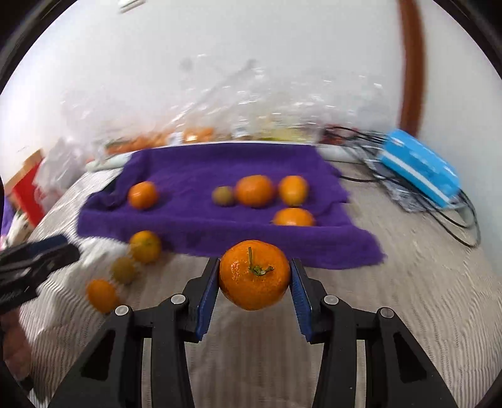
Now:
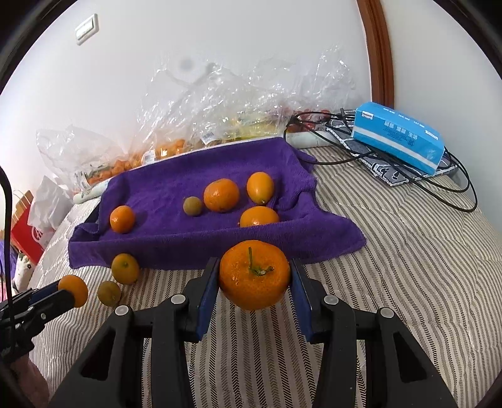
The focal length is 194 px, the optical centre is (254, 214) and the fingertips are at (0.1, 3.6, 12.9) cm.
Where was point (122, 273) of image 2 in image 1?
[142, 251]
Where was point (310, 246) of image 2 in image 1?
[338, 253]
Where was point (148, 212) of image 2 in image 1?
[173, 193]
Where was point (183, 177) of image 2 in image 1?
[214, 165]
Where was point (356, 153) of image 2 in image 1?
[379, 175]
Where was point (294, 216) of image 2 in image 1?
[325, 223]
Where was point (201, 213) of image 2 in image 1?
[232, 204]
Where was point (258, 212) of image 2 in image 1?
[295, 213]
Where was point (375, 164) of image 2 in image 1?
[395, 188]
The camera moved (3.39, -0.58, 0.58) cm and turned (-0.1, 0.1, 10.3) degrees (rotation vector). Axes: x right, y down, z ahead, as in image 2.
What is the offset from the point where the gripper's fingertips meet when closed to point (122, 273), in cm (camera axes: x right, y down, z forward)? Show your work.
Same point in image 1: (142, 251)
Lens distortion: too large to triangulate
Depth ≈ 15.3 cm
Right of the camera ≈ -13.2 cm
Down from the camera ≈ 5.9 cm
From the fingertips = (right, down, depth) - fingertips = (-13.2, 5.9, 15.3) - (0.1, 3.6, 12.9) = (-13.3, 2.3, 2.4) cm
If I closed now, would that point be between the fingertips? no
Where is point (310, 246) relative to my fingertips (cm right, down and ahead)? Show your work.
Same point in image 1: (338, 253)
Lens distortion: too large to triangulate
Depth ≈ 15.3 cm
Right of the camera ≈ 4.6 cm
Down from the camera ≈ 2.6 cm
From the fingertips = (right, down, depth) - fingertips = (4.6, 2.6, 15.3) - (0.1, 3.6, 12.9) = (4.5, -1.0, 2.4) cm
If I closed now, would that point be between the fingertips? no
